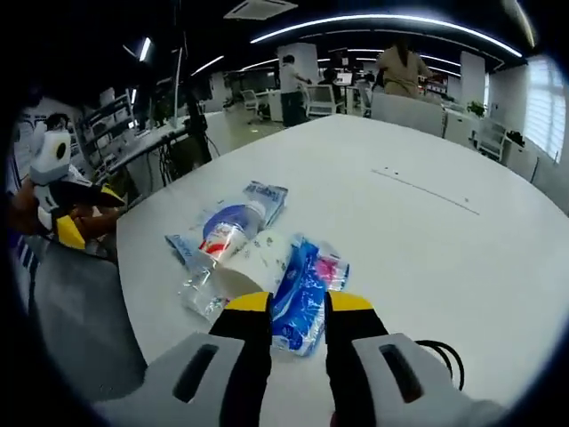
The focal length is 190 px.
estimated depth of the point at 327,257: 23.7 cm
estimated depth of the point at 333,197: 35.1 cm
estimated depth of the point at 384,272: 21.4 cm
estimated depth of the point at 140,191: 132.3 cm
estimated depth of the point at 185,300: 18.7 cm
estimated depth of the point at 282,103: 337.4 cm
